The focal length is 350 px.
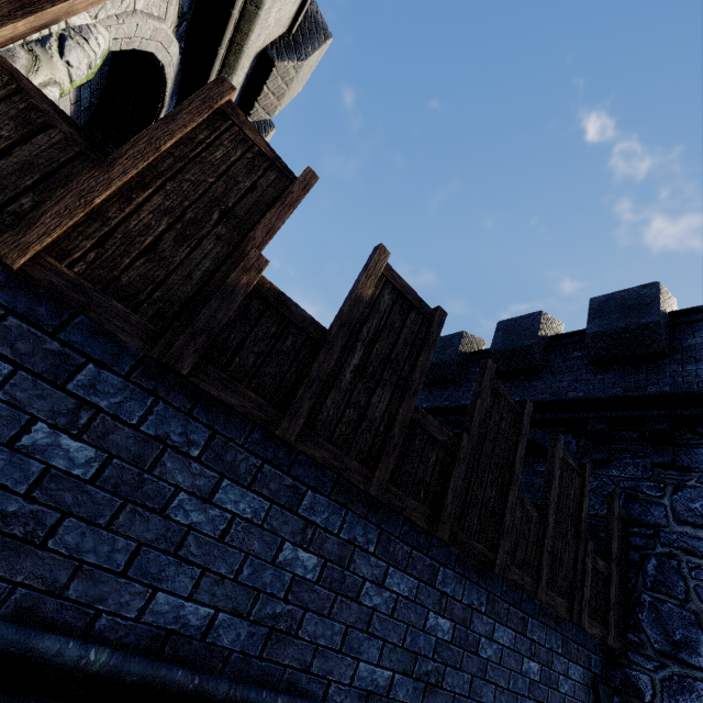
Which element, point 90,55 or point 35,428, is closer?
point 35,428

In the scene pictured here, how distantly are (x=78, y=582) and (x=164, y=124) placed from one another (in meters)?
3.03

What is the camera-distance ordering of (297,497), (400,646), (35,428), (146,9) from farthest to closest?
(146,9)
(400,646)
(297,497)
(35,428)

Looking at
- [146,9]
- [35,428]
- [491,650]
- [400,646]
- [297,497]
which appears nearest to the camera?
[35,428]

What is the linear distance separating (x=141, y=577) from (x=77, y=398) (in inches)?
47.4

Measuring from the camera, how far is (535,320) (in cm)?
959

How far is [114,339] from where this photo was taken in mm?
2369

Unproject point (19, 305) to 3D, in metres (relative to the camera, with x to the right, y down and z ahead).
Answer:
(-2.00, -0.27, 2.11)

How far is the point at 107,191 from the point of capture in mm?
2242

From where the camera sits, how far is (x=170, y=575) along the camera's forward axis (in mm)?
2326

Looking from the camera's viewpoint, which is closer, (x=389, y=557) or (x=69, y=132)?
(x=69, y=132)

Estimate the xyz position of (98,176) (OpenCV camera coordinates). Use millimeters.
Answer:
(-1604, -1110, 2227)

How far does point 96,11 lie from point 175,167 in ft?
6.20

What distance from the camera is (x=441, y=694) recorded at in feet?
11.4

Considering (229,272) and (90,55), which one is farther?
(90,55)

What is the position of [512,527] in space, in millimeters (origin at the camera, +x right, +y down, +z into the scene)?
(1933, 2118, 4223)

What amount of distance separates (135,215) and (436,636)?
4603mm

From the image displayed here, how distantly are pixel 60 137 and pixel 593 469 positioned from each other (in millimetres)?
9286

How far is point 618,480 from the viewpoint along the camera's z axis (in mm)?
6820

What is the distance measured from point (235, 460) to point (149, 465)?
58 centimetres

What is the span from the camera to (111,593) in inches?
84.0

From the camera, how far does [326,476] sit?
314cm

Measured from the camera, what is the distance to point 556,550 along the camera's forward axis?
471cm
